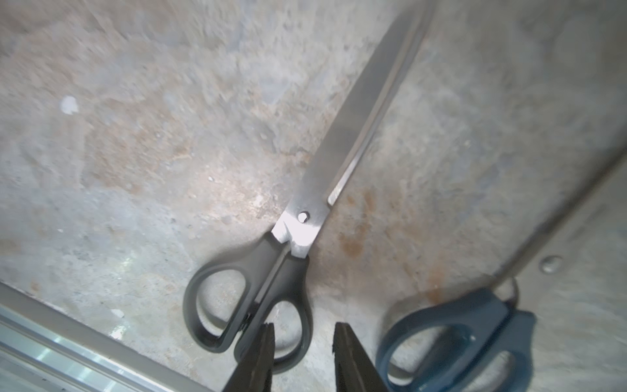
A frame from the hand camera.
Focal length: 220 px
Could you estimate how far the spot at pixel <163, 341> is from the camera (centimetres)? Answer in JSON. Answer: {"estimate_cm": 13.9}
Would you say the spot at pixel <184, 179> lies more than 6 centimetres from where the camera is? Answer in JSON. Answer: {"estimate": true}
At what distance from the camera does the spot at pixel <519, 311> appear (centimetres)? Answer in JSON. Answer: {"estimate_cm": 9.0}
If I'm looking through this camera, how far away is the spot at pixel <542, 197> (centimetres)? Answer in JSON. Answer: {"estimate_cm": 8.1}
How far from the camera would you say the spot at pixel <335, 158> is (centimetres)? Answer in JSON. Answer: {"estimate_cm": 8.7}
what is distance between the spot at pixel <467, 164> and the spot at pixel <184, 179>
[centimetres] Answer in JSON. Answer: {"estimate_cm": 11.6}
